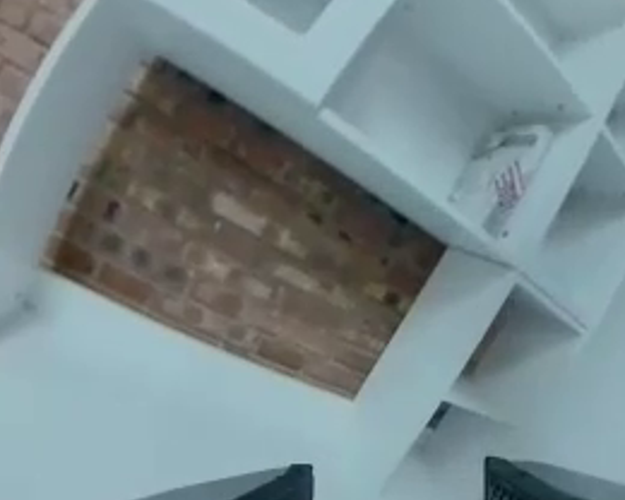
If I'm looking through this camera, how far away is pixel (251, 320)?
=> Roughly 30.7 in.
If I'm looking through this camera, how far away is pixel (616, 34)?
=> Roughly 21.8 in.
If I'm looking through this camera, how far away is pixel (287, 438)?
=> Roughly 25.2 in.
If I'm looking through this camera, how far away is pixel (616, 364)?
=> Roughly 30.4 in.
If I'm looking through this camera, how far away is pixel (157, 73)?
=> Roughly 25.8 in.
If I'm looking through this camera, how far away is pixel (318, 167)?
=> Roughly 29.3 in.
